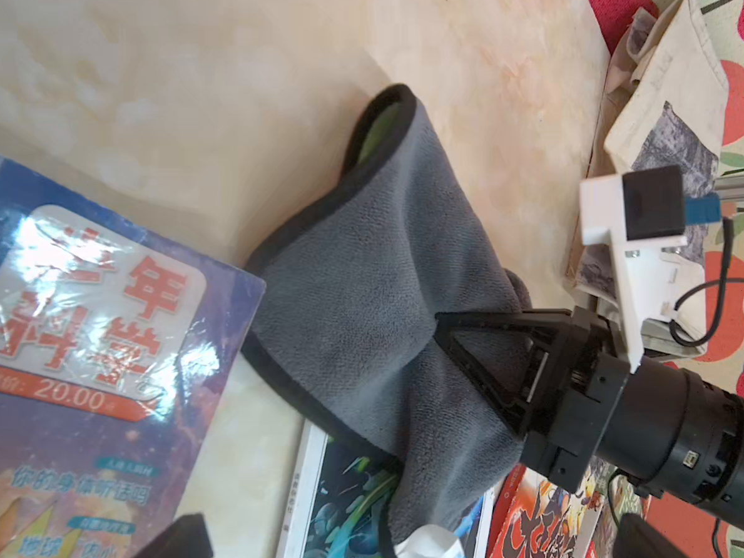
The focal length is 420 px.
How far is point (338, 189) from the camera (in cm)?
19.4
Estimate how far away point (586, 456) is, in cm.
18.6
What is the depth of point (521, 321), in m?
0.227
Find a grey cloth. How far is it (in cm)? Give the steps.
Location: (383, 255)
Edge pixels: (312, 204), (516, 462)
Size in pixels = √((516 − 312)² + (462 − 204)²) = 329 px
Physical size ≈ 16.9 cm
Distance from the camera = focal length × physical size ÷ size in pixels = 420 × 16.9 ÷ 329 = 21.6 cm
